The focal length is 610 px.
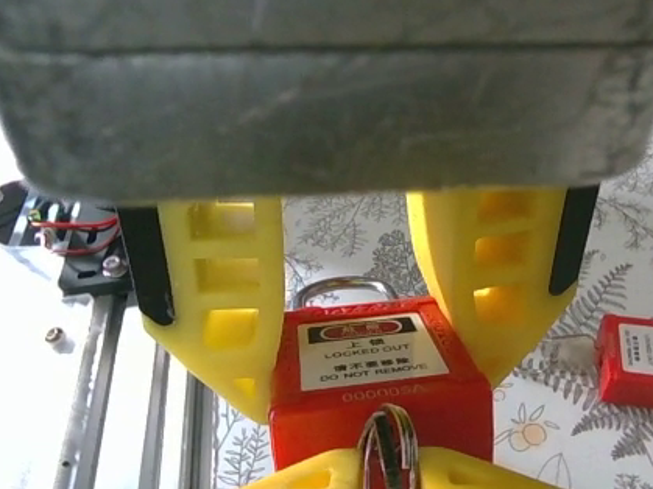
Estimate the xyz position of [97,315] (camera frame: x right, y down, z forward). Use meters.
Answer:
(-0.130, 0.041, 0.360)

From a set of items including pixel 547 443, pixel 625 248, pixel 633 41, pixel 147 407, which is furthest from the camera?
pixel 625 248

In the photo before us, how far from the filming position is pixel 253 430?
0.29 m

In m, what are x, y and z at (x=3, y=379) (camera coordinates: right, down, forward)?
(-0.170, 0.071, 0.336)

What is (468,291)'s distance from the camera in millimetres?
113

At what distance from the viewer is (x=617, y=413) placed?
0.872 feet

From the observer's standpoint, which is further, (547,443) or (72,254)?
(72,254)

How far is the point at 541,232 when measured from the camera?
0.352 ft

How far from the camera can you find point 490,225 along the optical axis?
106 millimetres

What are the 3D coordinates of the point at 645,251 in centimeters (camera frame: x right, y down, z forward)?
(18.2, 0.4, 33.2)

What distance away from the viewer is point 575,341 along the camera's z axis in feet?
0.97

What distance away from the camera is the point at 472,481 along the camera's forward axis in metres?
0.08

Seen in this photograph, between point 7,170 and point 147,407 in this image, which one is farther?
point 7,170

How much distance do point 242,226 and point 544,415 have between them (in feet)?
0.72

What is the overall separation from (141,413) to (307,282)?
0.11 meters

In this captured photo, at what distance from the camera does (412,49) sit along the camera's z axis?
0.102 feet

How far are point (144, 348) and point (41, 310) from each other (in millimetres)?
76

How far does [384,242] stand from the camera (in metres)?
0.37

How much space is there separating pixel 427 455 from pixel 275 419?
1.11 inches

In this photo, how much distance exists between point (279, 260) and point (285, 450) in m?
0.03

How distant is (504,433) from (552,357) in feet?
0.16

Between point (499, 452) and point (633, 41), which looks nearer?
point (633, 41)

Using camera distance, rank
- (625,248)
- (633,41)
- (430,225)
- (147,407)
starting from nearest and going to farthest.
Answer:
(633,41)
(430,225)
(147,407)
(625,248)
